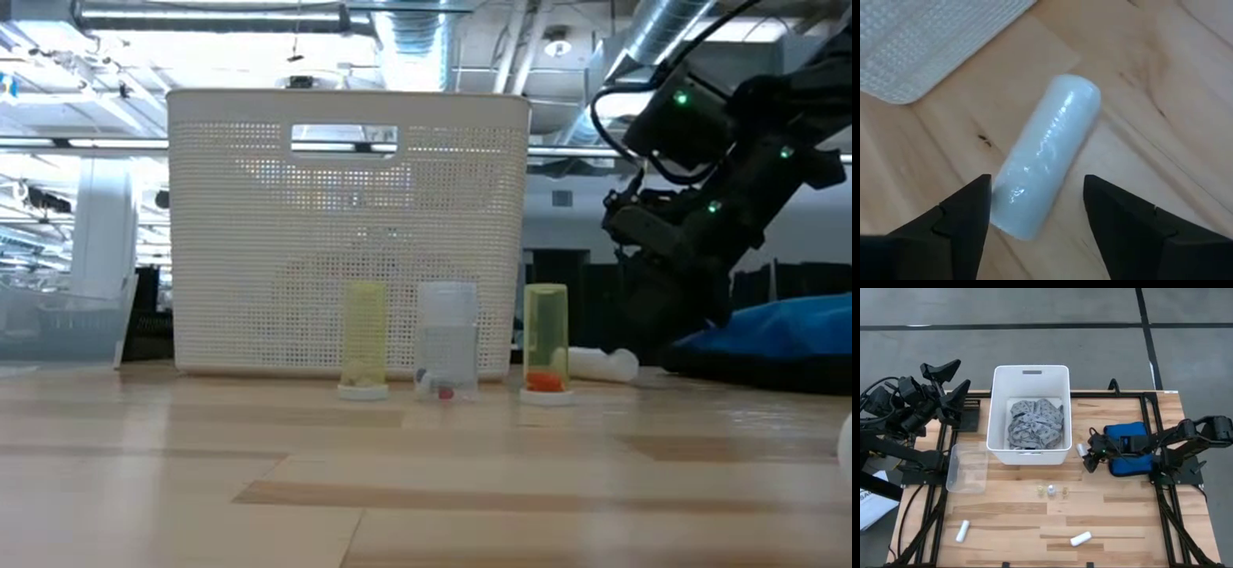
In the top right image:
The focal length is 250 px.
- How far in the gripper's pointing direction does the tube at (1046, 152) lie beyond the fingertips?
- about 0.014 metres
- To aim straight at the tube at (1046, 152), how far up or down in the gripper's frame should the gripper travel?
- 0.009 metres up
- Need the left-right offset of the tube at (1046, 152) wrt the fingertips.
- 0.005 metres right
